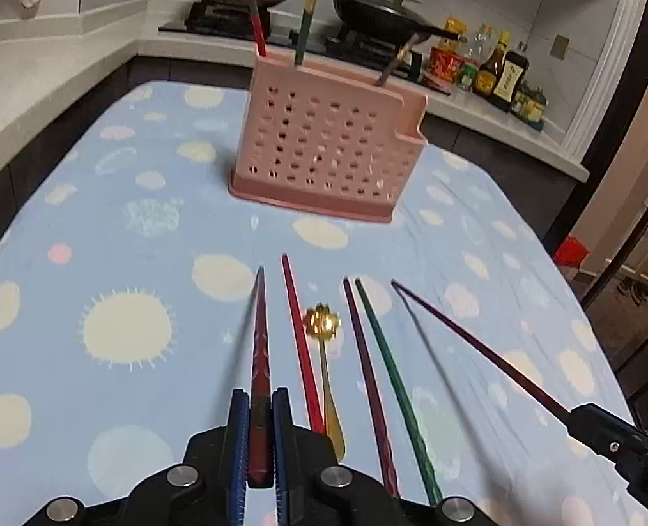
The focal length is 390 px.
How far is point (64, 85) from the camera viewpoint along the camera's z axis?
0.389m

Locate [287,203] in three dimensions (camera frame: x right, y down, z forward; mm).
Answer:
(-37, -61, 399)

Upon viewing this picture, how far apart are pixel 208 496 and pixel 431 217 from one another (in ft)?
1.525

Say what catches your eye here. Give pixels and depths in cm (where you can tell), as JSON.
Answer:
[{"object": "dark red chopstick", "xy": [259, 343]}, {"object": "pink holder", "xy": [323, 152], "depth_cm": 36.8}]

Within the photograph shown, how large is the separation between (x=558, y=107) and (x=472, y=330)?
1261 millimetres

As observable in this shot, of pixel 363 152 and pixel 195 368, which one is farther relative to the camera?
pixel 363 152

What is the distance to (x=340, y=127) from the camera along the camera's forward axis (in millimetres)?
353

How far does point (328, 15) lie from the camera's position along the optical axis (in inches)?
47.05

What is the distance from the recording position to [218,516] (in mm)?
60

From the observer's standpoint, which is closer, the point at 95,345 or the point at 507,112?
the point at 95,345

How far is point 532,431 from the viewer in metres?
0.280

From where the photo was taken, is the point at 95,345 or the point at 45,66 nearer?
the point at 95,345

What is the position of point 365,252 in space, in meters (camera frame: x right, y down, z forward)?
(0.041, -0.011, 0.383)

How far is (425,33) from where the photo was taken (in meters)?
0.886

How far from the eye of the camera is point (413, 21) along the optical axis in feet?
2.935

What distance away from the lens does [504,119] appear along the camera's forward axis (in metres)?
1.046

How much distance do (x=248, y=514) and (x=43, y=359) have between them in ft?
0.514

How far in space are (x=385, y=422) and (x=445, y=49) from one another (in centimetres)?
142.9
